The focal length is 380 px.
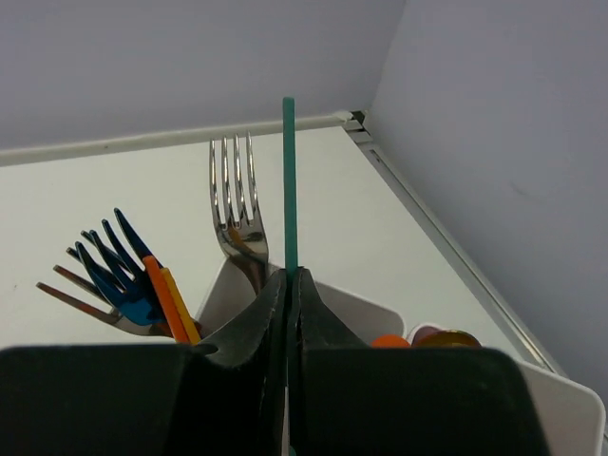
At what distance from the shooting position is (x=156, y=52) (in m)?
0.384

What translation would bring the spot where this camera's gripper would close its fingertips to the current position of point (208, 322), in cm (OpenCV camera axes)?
(-4.0, 2.3, 2.4)

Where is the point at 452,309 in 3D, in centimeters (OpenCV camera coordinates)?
(13.9, 7.4, 35.5)

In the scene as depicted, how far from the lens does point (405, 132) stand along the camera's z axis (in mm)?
506

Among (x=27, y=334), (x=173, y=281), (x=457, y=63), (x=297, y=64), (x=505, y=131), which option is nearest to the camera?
(x=173, y=281)

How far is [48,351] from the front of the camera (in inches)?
1.35

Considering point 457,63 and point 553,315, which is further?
point 457,63

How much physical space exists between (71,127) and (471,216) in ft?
1.503

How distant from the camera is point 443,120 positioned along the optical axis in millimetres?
445

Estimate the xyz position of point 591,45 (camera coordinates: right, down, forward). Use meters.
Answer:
(0.224, -0.146, 0.292)

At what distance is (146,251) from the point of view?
14.8 centimetres

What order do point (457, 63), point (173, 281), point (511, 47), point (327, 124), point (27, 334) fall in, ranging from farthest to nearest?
point (327, 124)
point (457, 63)
point (511, 47)
point (27, 334)
point (173, 281)

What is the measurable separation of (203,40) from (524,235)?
390mm

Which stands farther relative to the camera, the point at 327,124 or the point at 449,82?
the point at 327,124

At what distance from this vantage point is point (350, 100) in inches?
21.41

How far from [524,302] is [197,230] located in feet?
1.125

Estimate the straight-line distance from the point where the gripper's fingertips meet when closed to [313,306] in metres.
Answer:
0.046

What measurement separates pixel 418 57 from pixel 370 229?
228 mm

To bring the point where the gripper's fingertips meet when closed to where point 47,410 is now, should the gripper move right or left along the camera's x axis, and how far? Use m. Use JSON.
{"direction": "left", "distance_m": 0.016}

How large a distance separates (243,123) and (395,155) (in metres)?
0.213

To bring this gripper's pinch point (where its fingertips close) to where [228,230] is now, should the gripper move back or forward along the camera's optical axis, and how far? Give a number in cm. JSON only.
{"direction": "forward", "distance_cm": 2.6}

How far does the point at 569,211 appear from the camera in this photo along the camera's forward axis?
33.5cm

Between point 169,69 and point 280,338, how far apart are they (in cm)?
40.0

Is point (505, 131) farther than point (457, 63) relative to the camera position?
No

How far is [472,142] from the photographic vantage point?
41.4 cm

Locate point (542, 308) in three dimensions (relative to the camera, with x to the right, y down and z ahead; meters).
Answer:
(0.239, 0.078, 0.374)

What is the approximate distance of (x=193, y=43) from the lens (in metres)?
0.391
